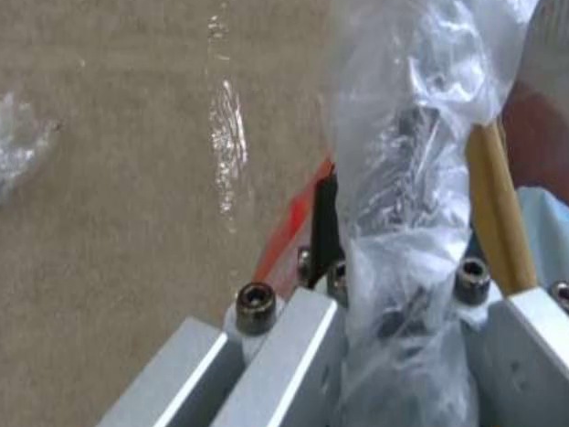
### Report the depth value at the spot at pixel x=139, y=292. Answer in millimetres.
471 mm

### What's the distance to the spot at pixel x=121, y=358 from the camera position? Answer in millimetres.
449 mm

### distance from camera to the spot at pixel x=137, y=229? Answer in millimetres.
488 mm

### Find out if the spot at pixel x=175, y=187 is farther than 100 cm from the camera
no

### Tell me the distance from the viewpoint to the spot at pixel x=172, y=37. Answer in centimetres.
57.3 cm

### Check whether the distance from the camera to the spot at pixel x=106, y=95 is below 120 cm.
yes

